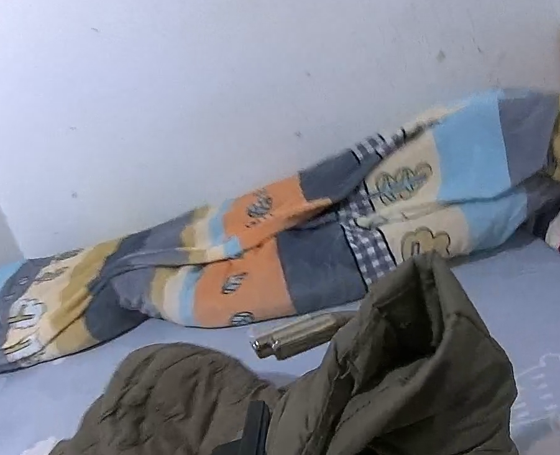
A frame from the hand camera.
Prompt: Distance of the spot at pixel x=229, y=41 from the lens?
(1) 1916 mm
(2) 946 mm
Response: (2) 946 mm

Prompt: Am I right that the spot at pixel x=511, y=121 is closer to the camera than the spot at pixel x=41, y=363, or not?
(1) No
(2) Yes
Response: (2) Yes

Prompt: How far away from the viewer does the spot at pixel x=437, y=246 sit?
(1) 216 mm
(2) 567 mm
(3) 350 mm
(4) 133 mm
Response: (2) 567 mm

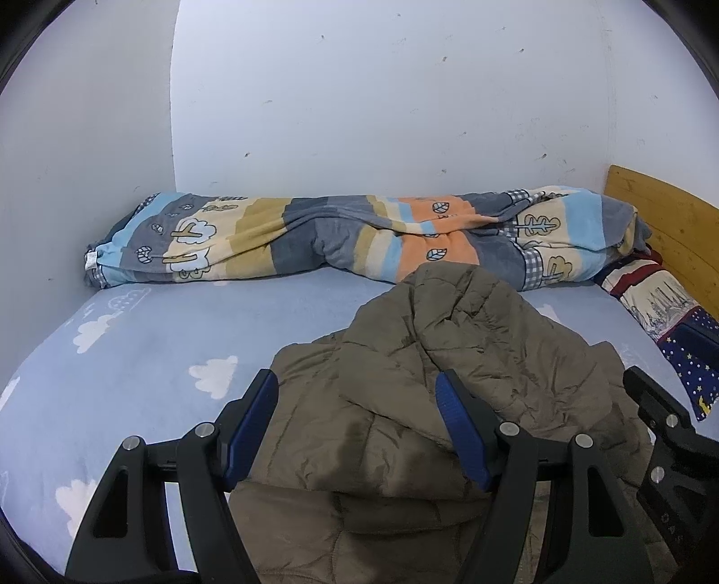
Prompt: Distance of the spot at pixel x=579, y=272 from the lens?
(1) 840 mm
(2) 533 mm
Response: (2) 533 mm

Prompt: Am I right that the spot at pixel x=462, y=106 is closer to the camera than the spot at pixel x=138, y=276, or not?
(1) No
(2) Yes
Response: (1) No

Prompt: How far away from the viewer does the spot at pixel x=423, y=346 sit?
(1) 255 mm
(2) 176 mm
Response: (1) 255 mm

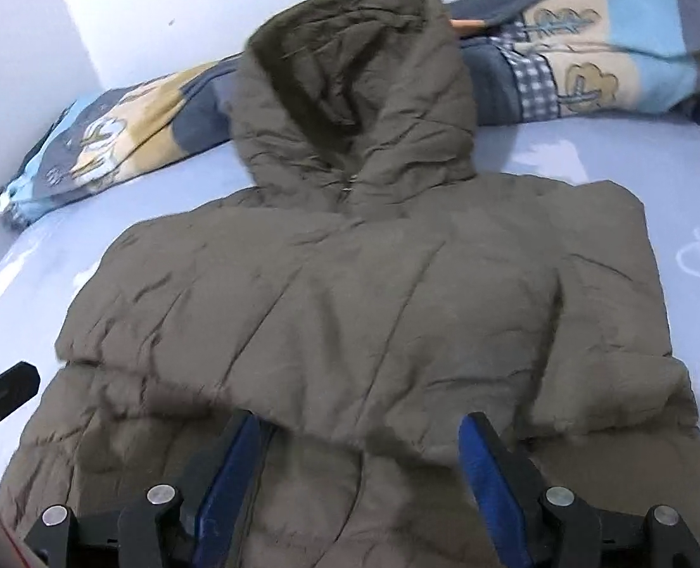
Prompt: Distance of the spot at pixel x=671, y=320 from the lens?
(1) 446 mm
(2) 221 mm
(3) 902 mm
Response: (2) 221 mm

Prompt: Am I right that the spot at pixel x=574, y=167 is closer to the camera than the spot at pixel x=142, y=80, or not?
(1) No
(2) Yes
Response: (2) Yes

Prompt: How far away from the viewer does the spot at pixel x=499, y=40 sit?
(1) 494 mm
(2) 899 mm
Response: (1) 494 mm

